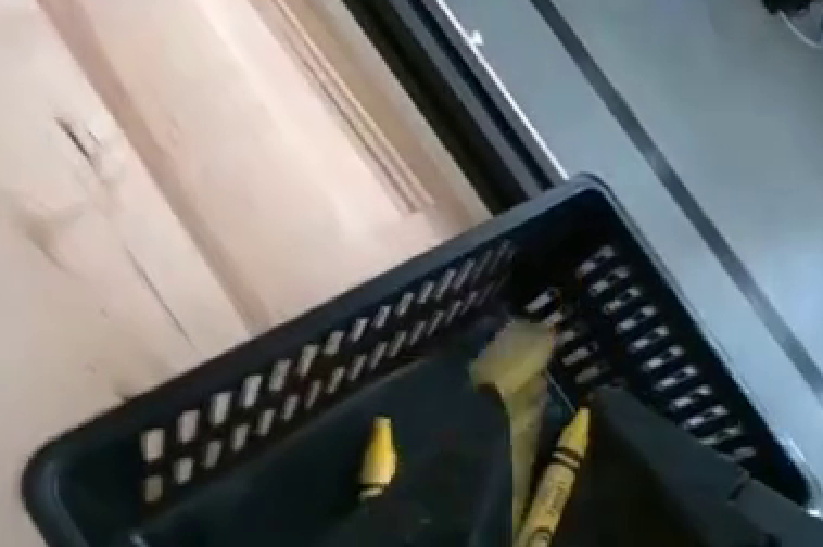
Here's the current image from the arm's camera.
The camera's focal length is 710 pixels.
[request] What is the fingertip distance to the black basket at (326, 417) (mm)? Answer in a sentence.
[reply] The fingertips are 96 millimeters from the black basket at (326, 417).
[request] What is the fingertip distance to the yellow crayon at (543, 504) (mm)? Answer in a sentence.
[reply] The fingertips are 102 millimeters from the yellow crayon at (543, 504).
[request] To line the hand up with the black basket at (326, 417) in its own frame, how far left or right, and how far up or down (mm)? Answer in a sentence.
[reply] To center the black basket at (326, 417) on the tool axis, the gripper moves 54 millimeters left and 40 millimeters down.
